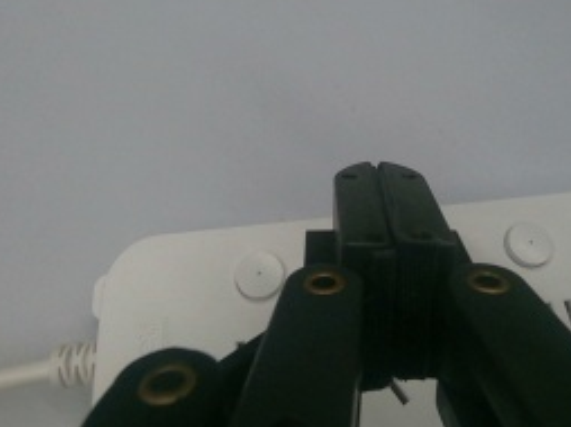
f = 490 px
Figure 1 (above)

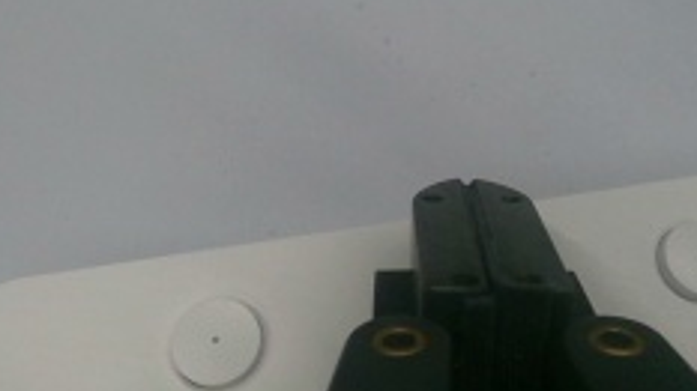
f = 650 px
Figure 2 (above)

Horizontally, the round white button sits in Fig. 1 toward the right.
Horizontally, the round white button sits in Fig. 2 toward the left.
